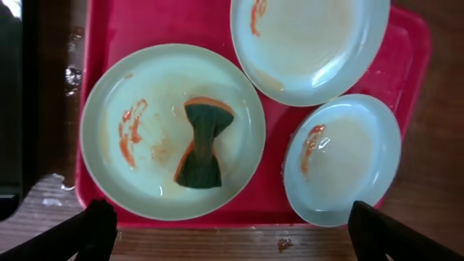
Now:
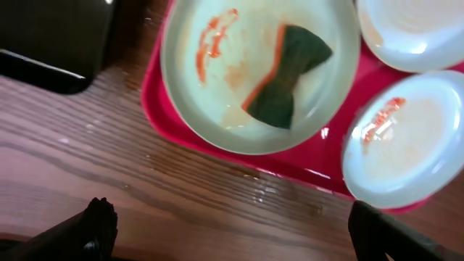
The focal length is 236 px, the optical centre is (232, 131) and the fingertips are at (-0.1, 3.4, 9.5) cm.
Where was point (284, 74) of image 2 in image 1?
[198, 144]
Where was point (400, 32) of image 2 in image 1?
[296, 75]
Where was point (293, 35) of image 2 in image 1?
[193, 113]
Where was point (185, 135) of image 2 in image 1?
[131, 216]
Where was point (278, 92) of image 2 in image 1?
[197, 161]
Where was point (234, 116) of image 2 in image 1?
[171, 186]
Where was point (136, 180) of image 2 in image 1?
out of view
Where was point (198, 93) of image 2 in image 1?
[131, 176]
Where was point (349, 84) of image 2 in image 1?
[264, 131]
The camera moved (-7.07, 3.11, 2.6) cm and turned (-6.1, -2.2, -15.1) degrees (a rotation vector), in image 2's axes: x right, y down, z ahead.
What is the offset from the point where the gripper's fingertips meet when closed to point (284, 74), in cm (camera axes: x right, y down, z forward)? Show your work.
In image 1: (198, 144)
Lens distortion: small
Without the rotation = (198, 144) rotated by (6.1, 2.2, 15.1) degrees = (208, 111)
Disparity in x = 208 − 284 = -76 px
Pixels from centre = 208 − 232 = -24 px
Depth = (focal length × move right − pixels from centre × move ahead) / disparity = (236 × (-7.07) − (-24) × 2.6) / (-76) = (-1668.52 − (-62.4)) / (-76) = -1606.12 / (-76) = 21.1 cm
Right of the camera = (x − centre x) × depth / focal length = (284 − 232) × 21.1 / 236 = 4.6 cm
Down from the camera = (y − centre y) × depth / focal length = (74 − 131) × 21.1 / 236 = -5.1 cm
Offset = (right, down, depth) − fingertips = (4.6, -5.1, 21.1) − (-0.1, 3.4, 9.5) = (4.7, -8.5, 11.6) cm
Between the fingers? no
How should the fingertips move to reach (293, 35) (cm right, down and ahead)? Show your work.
In image 1: (193, 113)
Lens distortion: small
Without the rotation = (193, 113) rotated by (6.1, 2.2, 15.1) degrees = (211, 79)
Disparity in x = 211 − 293 = -82 px
Pixels from centre = 211 − 232 = -21 px
Depth = (focal length × move right − pixels from centre × move ahead) / disparity = (236 × (-7.07) − (-21) × 2.6) / (-82) = (-1668.52 − (-54.6)) / (-82) = -1613.92 / (-82) = 19.7 cm
Right of the camera = (x − centre x) × depth / focal length = (293 − 232) × 19.7 / 236 = 5.1 cm
Down from the camera = (y − centre y) × depth / focal length = (35 − 131) × 19.7 / 236 = -8.0 cm
Offset = (right, down, depth) − fingertips = (5.1, -8.0, 19.7) − (-0.1, 3.4, 9.5) = (5.2, -11.4, 10.2) cm
Between the fingers? no
